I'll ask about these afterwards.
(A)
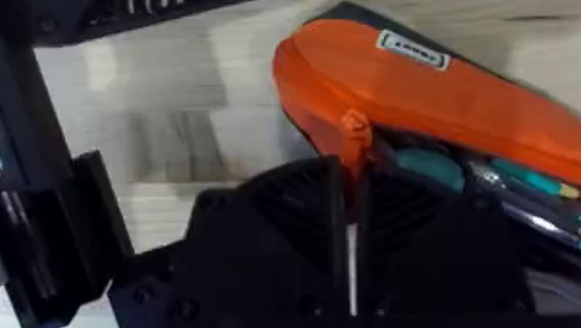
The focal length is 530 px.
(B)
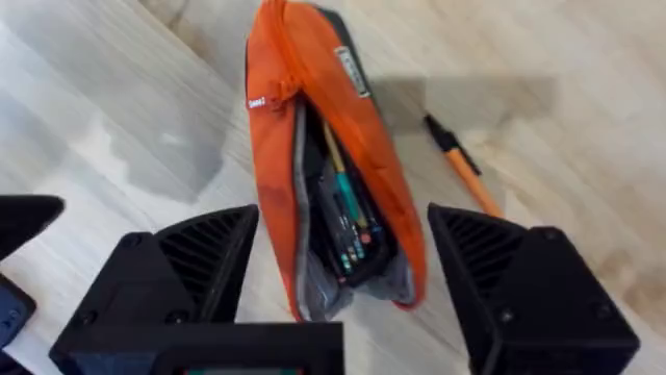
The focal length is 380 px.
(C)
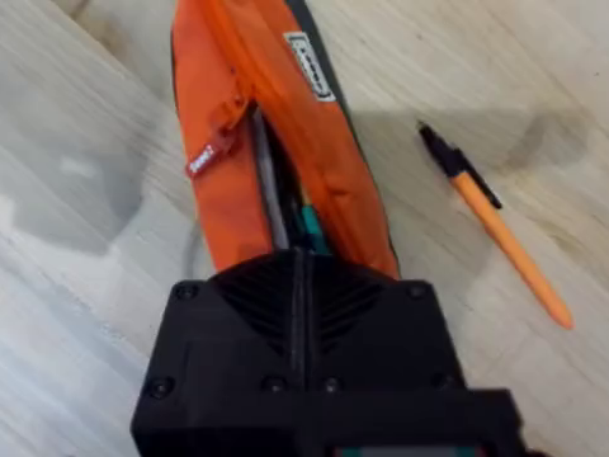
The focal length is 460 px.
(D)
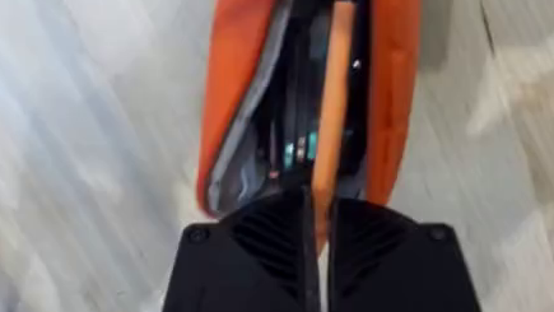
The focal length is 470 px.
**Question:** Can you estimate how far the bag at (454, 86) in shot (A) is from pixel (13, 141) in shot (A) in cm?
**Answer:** approx. 16.9 centimeters

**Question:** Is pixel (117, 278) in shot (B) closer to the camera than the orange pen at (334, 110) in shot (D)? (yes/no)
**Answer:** yes

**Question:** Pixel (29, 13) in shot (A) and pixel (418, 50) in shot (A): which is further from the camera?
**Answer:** pixel (418, 50) in shot (A)

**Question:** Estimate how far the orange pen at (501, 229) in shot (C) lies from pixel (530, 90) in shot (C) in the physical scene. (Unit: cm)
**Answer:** approx. 7.9 centimeters

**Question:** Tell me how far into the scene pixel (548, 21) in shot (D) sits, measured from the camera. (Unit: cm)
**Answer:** approx. 24.5 centimeters

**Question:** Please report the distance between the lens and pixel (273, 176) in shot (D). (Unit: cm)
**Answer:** approx. 26.9 centimeters

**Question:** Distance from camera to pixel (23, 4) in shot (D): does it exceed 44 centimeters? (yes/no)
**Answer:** no

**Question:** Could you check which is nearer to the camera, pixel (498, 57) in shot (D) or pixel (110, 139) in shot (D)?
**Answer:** pixel (498, 57) in shot (D)

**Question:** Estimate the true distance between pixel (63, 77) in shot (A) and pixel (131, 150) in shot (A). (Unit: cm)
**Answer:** approx. 6.4 centimeters

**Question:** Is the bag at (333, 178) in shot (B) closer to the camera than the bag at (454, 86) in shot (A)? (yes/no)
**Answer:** no

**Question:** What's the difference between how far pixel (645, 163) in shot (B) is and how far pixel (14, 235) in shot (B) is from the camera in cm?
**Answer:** approx. 14.0 centimeters

